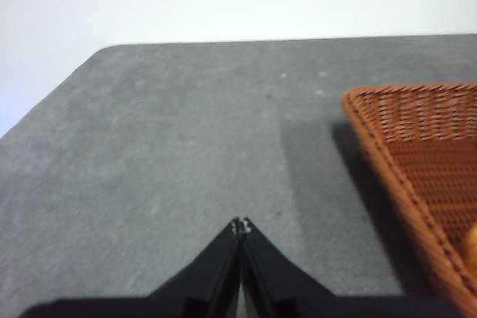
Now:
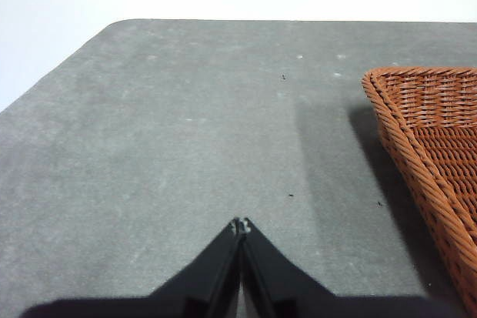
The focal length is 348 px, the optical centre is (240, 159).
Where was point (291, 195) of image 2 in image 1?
[278, 214]
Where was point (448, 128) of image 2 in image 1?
[426, 141]
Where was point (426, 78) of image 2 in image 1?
[402, 94]
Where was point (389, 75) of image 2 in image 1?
[366, 94]
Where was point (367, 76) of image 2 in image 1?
[345, 97]
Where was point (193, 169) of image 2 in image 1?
[184, 192]
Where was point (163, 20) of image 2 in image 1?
[150, 44]
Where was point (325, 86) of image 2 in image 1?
[308, 104]
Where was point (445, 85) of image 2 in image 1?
[420, 101]
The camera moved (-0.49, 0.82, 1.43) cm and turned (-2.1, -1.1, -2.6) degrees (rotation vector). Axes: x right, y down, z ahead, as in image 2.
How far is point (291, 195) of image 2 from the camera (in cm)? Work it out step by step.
In image 1: (278, 214)
Lens distortion: small
With the camera's turn undone = (278, 214) rotated by (2.1, 1.1, 2.6) degrees = (282, 203)
Shift in x = 282 - 291 = -9 px, too small to triangulate
Estimated depth ≈ 30.0 cm
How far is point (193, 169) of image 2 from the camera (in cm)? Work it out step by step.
In image 1: (184, 192)
Lens distortion: small
With the camera's turn undone = (184, 192) rotated by (2.1, 1.1, 2.6) degrees = (190, 177)
Shift in y = 177 - 169 = 8 px, too small to triangulate
Estimated depth ≈ 32.9 cm
